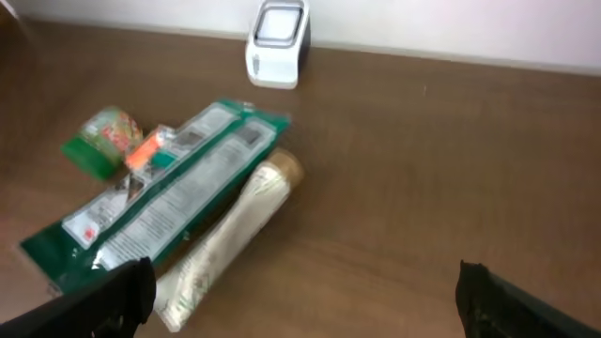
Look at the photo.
Operator: Picture a shutter sliding up over the image from the bottom. Which gets covered first: the white label located at (151, 230) or the green-lidded plastic jar located at (109, 135)?
1: the white label
2: the green-lidded plastic jar
Robot: 1
Operator: If the photo is trimmed a little at a time from the top, which of the green-lidded plastic jar located at (109, 135) or the white label located at (151, 230) gets cut off first?
1: the white label
2: the green-lidded plastic jar
Robot: 2
Operator: Does the white label located at (151, 230) fall inside the left half of the frame?
1: yes
2: no
Robot: 1
Operator: Which way should the camera turn, left or right, for the white label located at (151, 230) to still be visible after whatever is at the centre of the current view has left the frame?
1: right
2: left
Robot: 2
